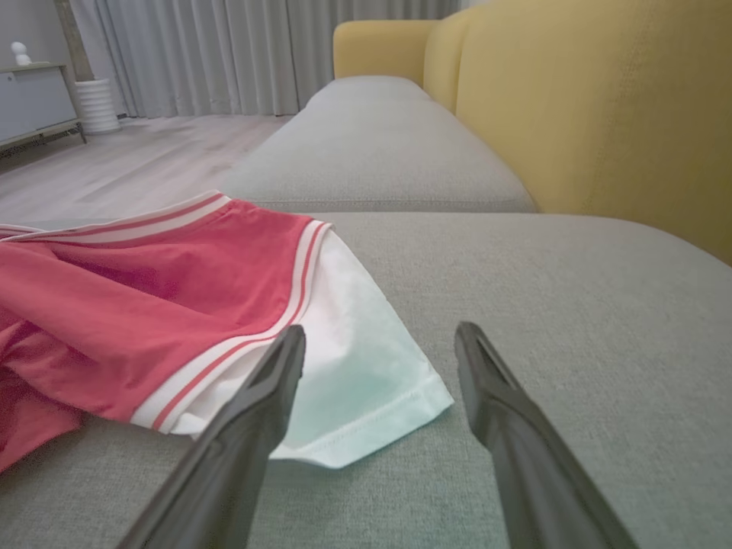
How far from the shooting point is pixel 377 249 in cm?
33.6

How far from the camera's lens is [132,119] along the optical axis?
351.2cm

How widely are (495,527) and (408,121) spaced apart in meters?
0.974

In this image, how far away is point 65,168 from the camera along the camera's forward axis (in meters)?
2.138

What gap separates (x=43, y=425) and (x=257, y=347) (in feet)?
0.334

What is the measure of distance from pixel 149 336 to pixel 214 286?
69 millimetres

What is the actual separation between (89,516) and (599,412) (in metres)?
0.244

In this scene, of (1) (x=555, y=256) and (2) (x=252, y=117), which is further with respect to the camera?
(2) (x=252, y=117)

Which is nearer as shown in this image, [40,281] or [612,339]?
[40,281]

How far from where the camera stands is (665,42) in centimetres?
44.8

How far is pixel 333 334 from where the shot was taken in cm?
19.2

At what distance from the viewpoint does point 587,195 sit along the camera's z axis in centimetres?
55.9

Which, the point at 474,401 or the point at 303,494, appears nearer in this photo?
the point at 474,401

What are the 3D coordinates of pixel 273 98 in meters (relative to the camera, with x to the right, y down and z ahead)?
(-0.816, -1.546, 3.453)

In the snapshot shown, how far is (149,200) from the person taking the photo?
160.4 centimetres

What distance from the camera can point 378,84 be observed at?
201.5cm

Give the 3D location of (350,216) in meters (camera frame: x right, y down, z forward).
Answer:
(-0.018, -0.064, 0.432)

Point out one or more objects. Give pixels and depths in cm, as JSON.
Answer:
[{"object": "yellow backrest", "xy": [648, 113], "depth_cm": 48.5}]
